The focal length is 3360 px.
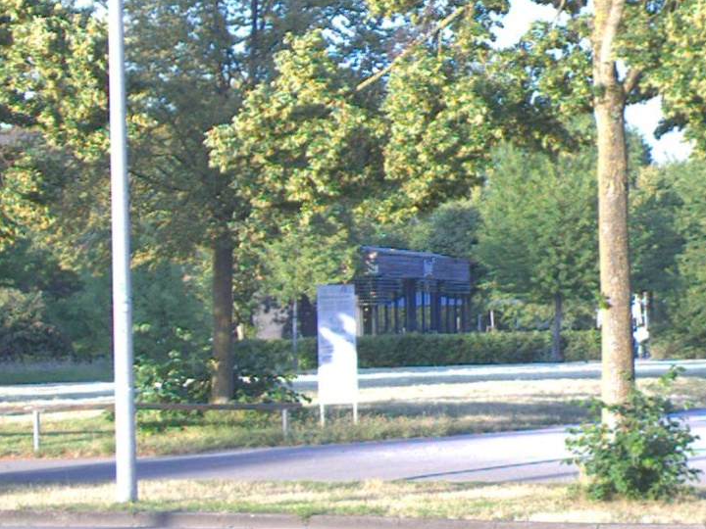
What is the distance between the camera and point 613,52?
3214cm

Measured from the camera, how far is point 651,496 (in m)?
30.5

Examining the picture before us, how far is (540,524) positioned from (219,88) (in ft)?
44.7

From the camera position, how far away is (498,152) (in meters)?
31.5

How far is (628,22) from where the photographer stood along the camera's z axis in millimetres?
31263

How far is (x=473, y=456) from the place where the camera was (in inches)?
1551

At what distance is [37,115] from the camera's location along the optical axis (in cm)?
3562

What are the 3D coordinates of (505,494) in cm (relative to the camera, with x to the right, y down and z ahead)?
(152, 227, 3344)

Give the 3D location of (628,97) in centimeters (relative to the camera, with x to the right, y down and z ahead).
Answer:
(255, -154, 3124)

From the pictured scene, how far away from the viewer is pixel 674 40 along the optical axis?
3040cm

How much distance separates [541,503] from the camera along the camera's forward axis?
103 feet

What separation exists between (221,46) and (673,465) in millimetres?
14132

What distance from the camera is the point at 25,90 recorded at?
117ft

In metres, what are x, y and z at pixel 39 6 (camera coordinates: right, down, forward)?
(-3.23, -2.64, 34.78)
